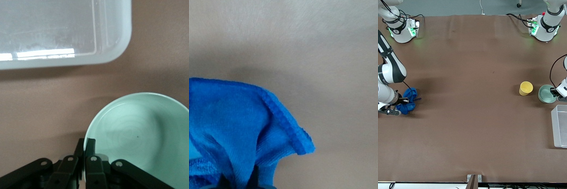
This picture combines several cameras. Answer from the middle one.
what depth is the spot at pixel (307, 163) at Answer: about 203 millimeters
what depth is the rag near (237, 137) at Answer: about 130 millimeters
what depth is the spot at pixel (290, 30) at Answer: about 167 millimeters
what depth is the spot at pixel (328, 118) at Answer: about 193 millimeters
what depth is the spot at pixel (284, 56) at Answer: about 172 millimeters
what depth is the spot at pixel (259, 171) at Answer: about 144 millimeters
